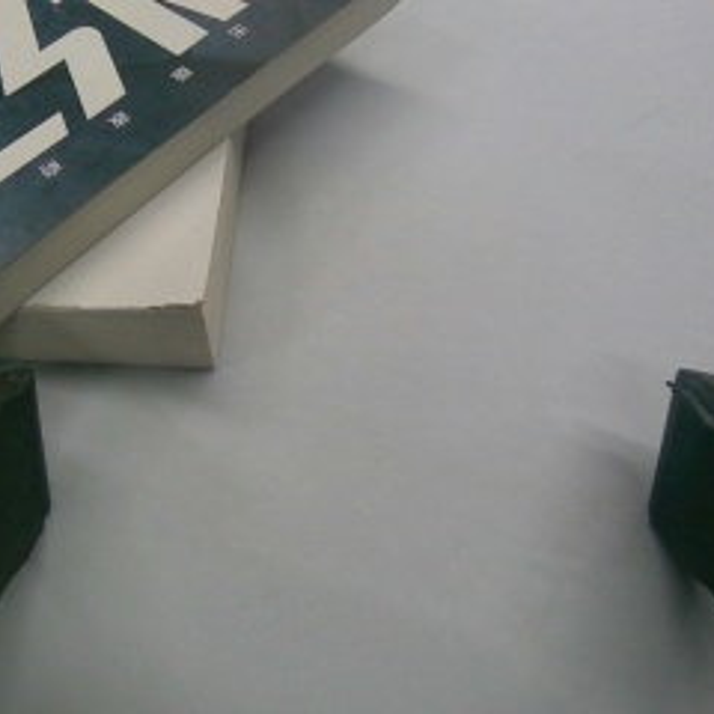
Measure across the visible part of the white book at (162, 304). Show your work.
Physical size: about 2.6 cm
Endpoints: (108, 238), (213, 368)
Size in the image = sqrt((213 - 108)^2 + (368 - 238)^2) = 167 px
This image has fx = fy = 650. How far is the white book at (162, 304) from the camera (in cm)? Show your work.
Distance = focal length * physical size / size in the image = 650 * 2.6 / 167 = 10.1 cm
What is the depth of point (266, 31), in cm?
10.8
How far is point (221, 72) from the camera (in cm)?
10.3
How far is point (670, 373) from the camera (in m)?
0.108
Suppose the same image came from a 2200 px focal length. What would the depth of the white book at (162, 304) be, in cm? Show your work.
Distance = focal length * physical size / size in the image = 2200 * 2.6 / 167 = 34.3 cm
